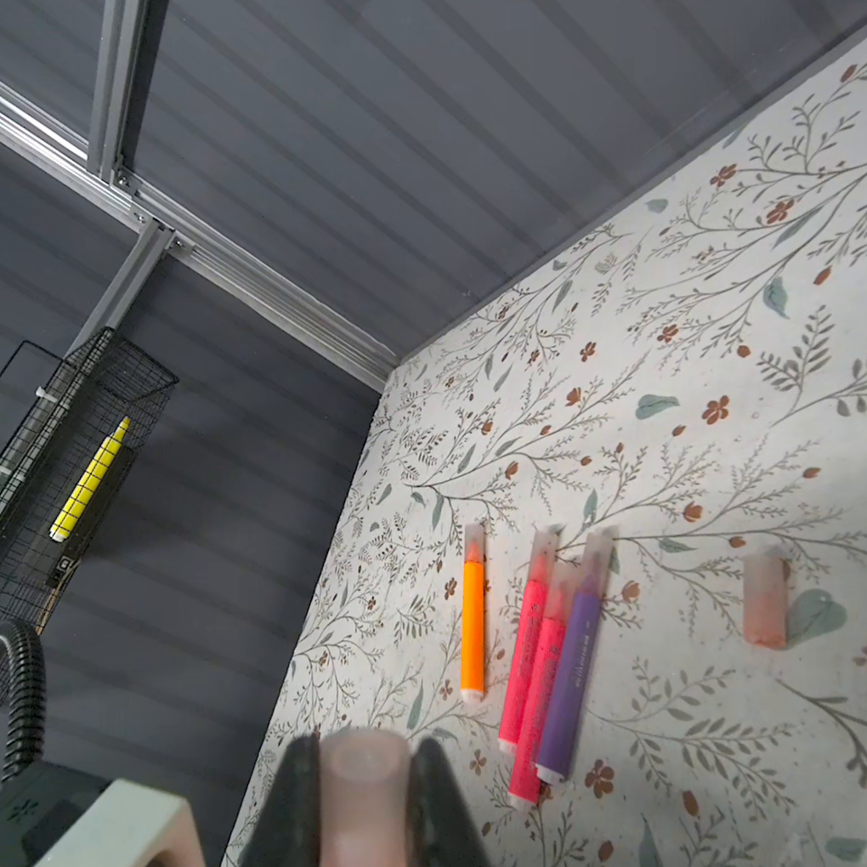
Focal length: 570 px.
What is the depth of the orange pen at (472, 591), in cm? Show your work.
Real size ≈ 13.2 cm
Opposite edges: (472, 523), (472, 702)
Size in the image = 702 - 523 = 179 px
Distance = focal length · real size / size in the image = 570 · 13.2 / 179 = 42.0 cm
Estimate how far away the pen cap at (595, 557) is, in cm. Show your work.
Real size ≈ 3.6 cm
Opposite edges: (588, 591), (602, 530)
Size in the image = √((602 - 588)² + (591 - 530)²) = 63 px
Distance = focal length · real size / size in the image = 570 · 3.6 / 63 = 32.6 cm
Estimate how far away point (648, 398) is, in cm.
38.1
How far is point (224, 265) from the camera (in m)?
0.804
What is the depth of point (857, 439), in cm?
25.8
